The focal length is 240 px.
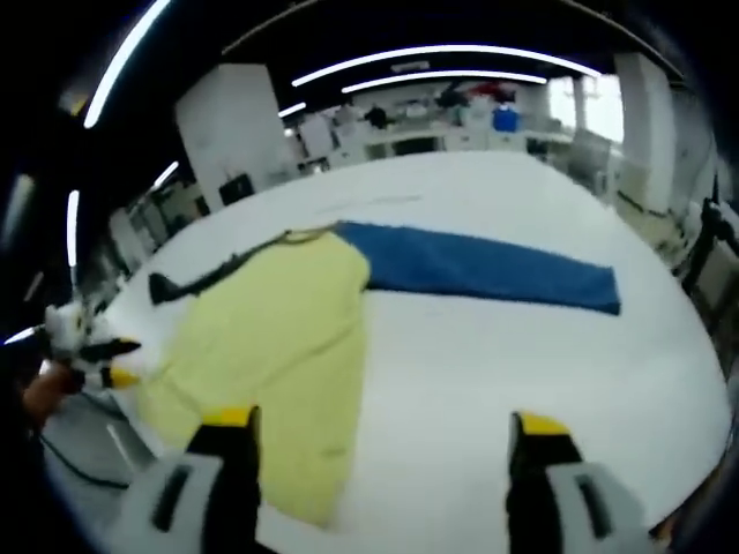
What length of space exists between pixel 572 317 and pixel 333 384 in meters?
0.231

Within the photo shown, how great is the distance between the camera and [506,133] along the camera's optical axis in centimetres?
166.1

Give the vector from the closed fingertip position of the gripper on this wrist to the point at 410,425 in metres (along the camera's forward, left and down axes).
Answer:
(0.027, -0.011, 0.035)

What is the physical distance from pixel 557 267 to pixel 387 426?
256 mm

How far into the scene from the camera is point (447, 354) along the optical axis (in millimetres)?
192

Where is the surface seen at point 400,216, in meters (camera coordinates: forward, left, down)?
(0.421, -0.037, -0.149)

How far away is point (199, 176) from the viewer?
2.167m

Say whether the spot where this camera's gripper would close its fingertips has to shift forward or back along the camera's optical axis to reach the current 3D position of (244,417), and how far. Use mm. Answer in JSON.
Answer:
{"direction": "back", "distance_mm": 44}

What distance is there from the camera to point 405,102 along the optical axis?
15.507ft

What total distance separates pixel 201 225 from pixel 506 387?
1.516 meters

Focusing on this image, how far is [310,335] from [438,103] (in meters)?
6.316

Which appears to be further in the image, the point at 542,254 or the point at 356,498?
the point at 542,254

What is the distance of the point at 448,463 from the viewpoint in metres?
0.127

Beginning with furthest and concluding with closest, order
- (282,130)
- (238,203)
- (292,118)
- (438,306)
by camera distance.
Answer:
(292,118) → (282,130) → (238,203) → (438,306)

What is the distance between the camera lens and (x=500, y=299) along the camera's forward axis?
223 mm

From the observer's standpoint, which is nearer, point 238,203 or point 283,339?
point 283,339

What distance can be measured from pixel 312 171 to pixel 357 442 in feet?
11.225

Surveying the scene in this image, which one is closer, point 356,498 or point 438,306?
point 356,498

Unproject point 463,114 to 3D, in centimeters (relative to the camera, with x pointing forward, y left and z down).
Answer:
(178.6, -83.1, -181.9)

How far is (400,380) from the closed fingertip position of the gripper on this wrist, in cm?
5.8

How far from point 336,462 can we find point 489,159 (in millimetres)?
922

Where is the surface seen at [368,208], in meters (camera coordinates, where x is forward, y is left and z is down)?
(0.488, 0.022, -0.191)

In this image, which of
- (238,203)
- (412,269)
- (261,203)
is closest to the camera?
(412,269)

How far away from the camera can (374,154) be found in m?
2.290

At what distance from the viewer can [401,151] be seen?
2.834m

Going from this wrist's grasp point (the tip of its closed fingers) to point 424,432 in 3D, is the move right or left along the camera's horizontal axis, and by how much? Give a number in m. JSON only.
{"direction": "right", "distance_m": 0.020}

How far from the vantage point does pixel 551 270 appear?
232 millimetres
